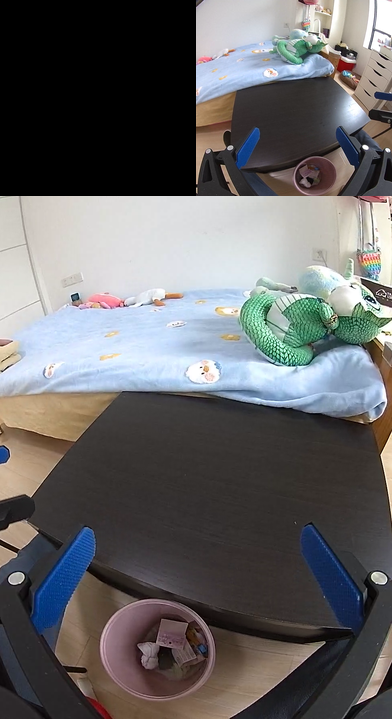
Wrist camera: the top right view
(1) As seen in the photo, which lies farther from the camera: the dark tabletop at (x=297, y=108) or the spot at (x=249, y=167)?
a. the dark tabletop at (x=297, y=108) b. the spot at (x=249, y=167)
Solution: a. the dark tabletop at (x=297, y=108)
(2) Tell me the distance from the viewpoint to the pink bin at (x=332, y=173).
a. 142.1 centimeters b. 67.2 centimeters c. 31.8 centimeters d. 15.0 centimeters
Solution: c. 31.8 centimeters
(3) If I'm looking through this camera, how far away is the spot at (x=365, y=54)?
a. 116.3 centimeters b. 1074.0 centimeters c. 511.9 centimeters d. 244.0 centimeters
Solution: a. 116.3 centimeters
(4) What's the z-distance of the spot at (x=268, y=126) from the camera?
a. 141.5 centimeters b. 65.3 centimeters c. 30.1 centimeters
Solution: c. 30.1 centimeters
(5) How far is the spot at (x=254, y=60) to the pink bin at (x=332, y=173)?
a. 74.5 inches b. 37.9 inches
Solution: b. 37.9 inches
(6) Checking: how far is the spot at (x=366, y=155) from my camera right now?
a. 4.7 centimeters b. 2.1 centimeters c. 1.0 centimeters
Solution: a. 4.7 centimeters
